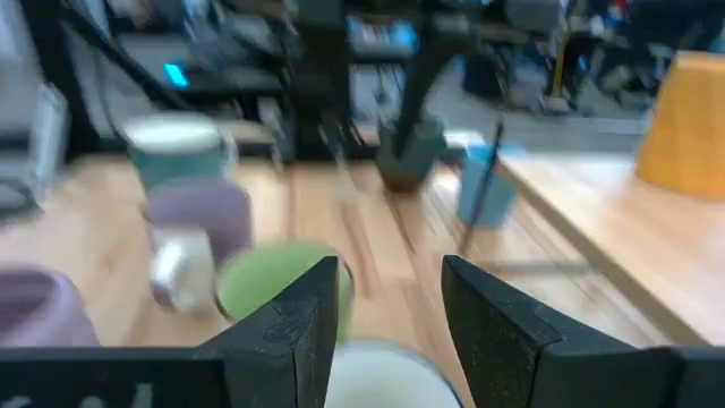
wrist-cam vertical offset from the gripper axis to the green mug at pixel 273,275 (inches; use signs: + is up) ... -3
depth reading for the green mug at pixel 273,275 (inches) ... 11
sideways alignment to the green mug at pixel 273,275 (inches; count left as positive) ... +3
